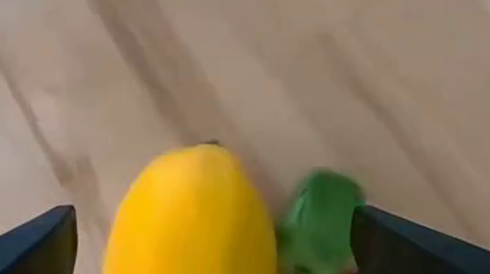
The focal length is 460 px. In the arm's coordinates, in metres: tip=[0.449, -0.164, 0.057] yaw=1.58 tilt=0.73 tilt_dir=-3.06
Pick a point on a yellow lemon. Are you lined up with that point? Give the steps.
Yellow lemon: pixel (189, 262)
Going straight down, the gripper lands at: (220, 241)
Error right in the image ≈ -0.008 m
Error up in the image ≈ -0.005 m
Image right, in the arm's axes = (cos(yaw), sin(yaw)) = (cos(1.58), sin(1.58)) = (-0.009, 1.000)
Image up, in the arm's axes = (-sin(yaw), cos(yaw)) = (-1.000, -0.009)
Move = error right × image right + error up × image up = -0.008 × (-0.009, 1.000) + (-0.005) × (-1.000, -0.009) = (0.005, -0.008) m
Goal = tip + move = (0.449, -0.164) + (0.005, -0.008) = (0.454, -0.172) m
Length of the move = √(0.005² + (-0.008)²) = 0.009 m
Lined up (within 0.02 m)? 0.009 < 0.02, so yes
